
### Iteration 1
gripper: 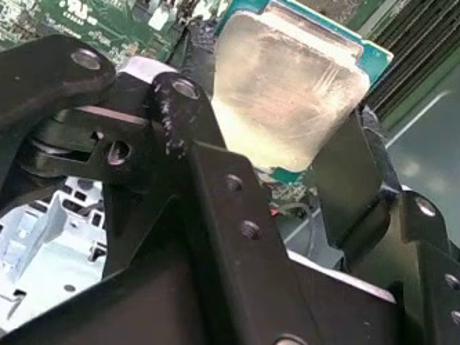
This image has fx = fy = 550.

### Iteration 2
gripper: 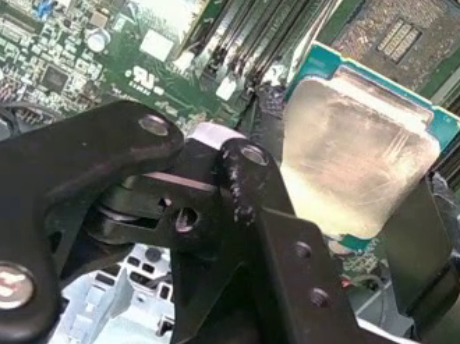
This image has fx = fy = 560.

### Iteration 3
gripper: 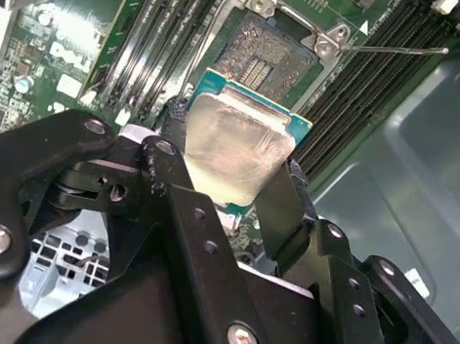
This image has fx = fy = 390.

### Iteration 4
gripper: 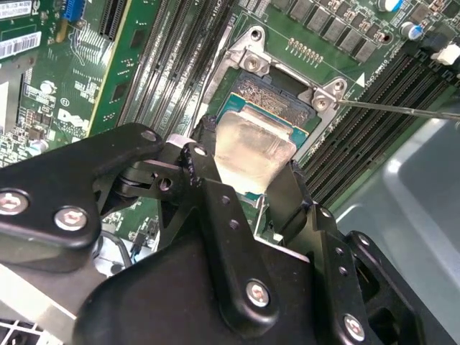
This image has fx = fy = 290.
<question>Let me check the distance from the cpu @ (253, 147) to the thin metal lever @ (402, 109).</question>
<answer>2.7 inches</answer>
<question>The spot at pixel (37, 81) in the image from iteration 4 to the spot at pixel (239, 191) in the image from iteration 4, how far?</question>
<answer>5.3 inches</answer>
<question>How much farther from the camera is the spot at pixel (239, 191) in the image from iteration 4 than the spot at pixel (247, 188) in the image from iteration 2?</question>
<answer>2.2 inches</answer>
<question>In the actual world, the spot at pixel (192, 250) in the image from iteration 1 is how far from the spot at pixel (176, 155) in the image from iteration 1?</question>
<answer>0.8 inches</answer>
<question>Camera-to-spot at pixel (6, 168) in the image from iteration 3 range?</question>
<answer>2.9 inches</answer>
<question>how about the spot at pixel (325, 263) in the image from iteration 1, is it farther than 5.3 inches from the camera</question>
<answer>yes</answer>
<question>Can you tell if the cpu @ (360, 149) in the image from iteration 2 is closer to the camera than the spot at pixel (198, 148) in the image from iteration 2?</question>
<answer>no</answer>
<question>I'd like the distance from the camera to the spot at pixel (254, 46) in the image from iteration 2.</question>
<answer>10.6 inches</answer>
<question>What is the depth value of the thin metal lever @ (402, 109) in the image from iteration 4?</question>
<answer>4.8 inches</answer>
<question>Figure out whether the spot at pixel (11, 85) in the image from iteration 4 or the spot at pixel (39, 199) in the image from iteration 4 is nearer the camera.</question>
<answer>the spot at pixel (39, 199) in the image from iteration 4</answer>
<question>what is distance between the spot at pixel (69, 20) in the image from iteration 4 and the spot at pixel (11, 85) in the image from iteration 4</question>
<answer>2.2 inches</answer>
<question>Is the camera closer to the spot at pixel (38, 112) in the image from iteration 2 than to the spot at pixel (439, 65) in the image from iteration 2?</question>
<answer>no</answer>
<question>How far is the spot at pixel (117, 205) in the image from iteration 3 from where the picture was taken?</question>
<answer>4.1 inches</answer>
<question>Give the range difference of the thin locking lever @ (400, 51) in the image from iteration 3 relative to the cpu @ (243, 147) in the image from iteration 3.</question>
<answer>3.5 inches</answer>
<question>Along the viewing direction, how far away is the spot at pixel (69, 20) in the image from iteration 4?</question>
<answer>5.4 inches</answer>
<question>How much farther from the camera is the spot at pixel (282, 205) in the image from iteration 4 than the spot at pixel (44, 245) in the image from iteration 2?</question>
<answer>2.6 inches</answer>
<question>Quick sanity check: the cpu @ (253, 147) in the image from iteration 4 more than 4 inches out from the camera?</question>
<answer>yes</answer>
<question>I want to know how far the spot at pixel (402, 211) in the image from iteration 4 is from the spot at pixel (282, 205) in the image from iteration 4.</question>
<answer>3.3 inches</answer>
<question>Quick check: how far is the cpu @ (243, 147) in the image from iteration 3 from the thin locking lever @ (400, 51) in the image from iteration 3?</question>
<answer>5.7 inches</answer>
